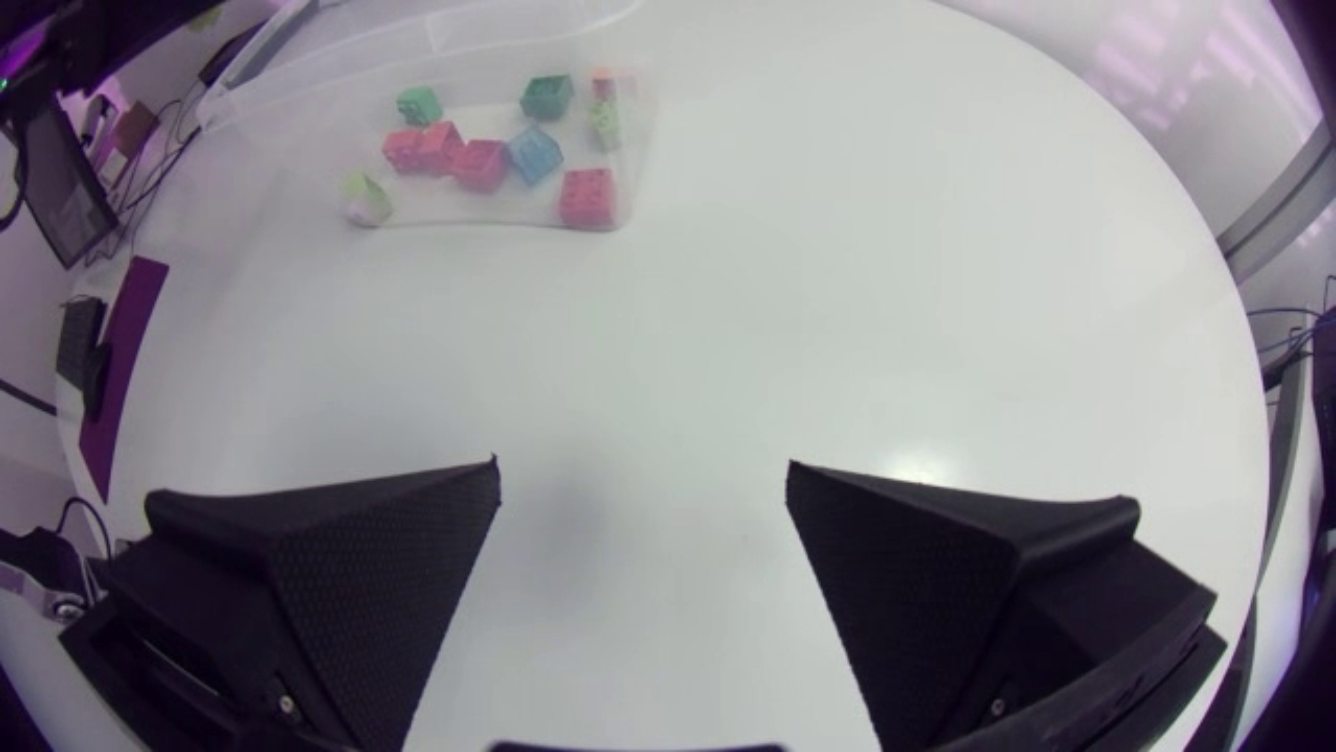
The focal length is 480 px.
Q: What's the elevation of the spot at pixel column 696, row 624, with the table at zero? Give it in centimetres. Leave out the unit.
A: 0.0
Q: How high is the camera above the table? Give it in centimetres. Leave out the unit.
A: 24.8
